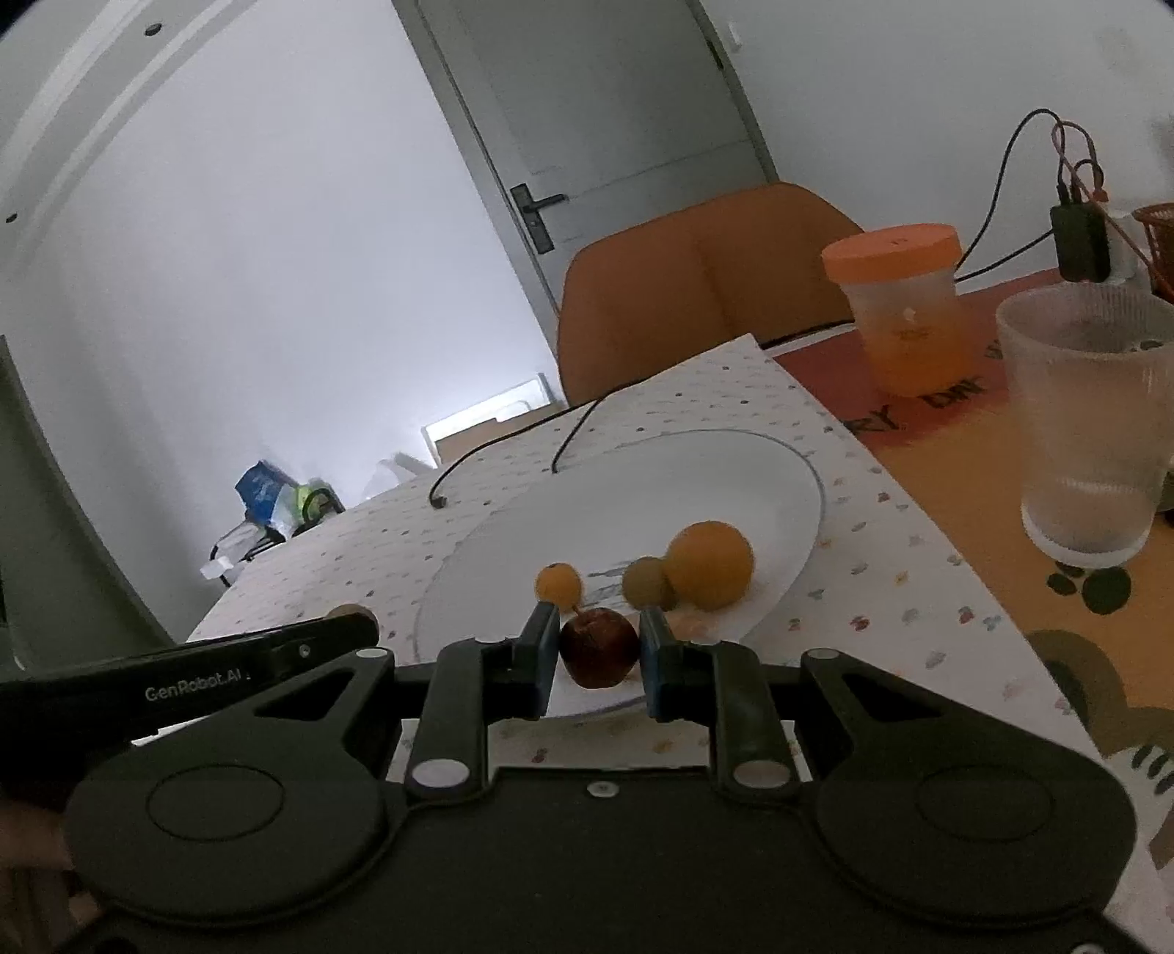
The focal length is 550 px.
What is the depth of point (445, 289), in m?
1.609
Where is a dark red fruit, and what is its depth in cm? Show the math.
Pixel: (596, 643)
Edge pixels: (565, 665), (634, 631)
Span in the image = √((634 − 565)² + (665 − 631)²) = 77 px
Actual span ≈ 1.8 cm
Depth = focal length × actual span ÷ span in the image = 550 × 1.8 ÷ 77 = 12.9 cm
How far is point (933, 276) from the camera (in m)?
0.279
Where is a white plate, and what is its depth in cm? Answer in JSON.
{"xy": [617, 508], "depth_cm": 32.3}
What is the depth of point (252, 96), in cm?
125.7
